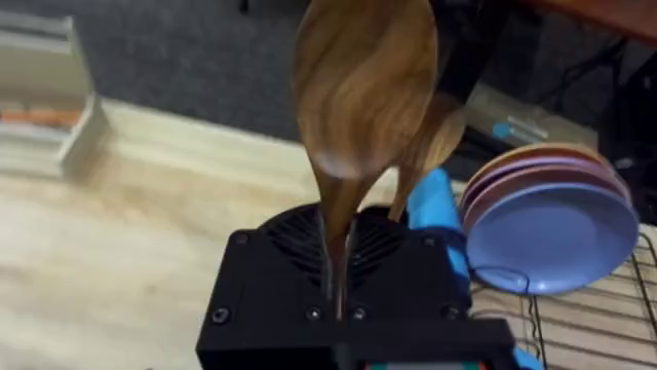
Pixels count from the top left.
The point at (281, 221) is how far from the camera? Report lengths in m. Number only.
0.164
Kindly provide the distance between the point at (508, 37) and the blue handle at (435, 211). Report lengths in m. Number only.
2.568
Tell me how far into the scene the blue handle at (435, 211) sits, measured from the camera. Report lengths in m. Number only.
0.452
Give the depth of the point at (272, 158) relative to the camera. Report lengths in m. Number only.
0.583
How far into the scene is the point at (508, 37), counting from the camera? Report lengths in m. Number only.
2.557
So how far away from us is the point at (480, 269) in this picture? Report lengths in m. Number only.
0.466
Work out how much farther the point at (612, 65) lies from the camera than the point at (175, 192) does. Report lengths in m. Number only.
1.434
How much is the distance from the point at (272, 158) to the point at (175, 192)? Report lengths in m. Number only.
0.148
